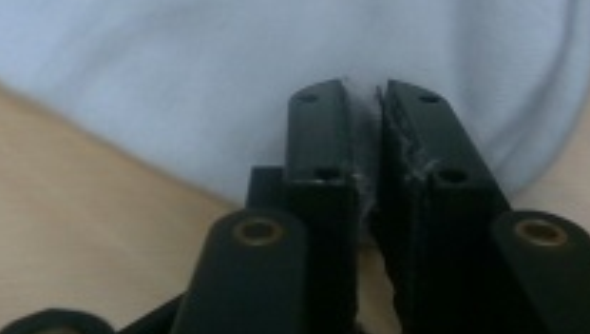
- What distance is point (189, 147) from the camera at, in centimetres? Just the number.
= 9.7
- Is point (209, 244) nearer than 3.5 cm to the camera or not?
= No
- whats closer to the camera point (411, 72) or point (101, 324)
= point (101, 324)
- Looking at this photo, what's the depth of point (115, 232), in centimetres? Just the number.
= 11.1
